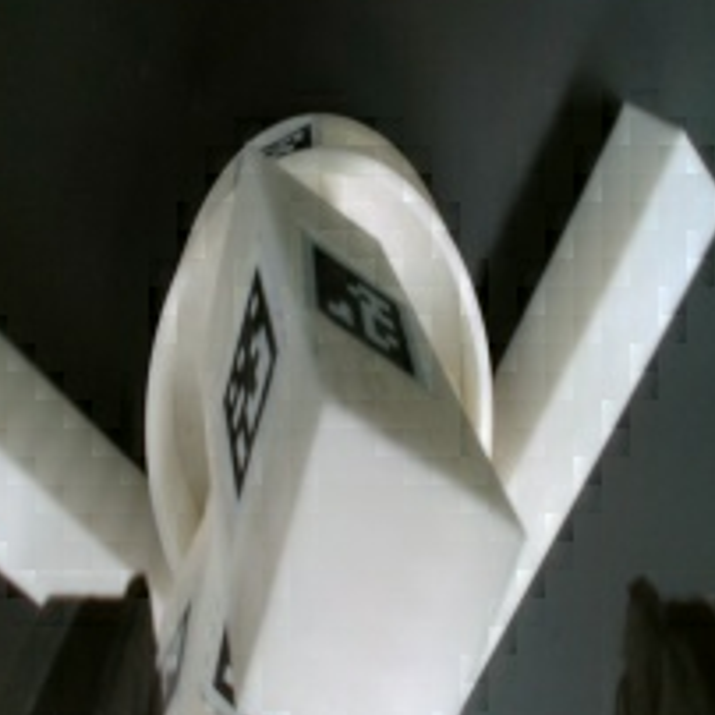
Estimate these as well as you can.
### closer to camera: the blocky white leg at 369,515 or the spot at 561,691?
blocky white leg at 369,515

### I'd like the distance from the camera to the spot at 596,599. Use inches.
8.9

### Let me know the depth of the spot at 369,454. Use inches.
3.3

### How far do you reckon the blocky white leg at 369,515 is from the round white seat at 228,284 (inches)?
2.3

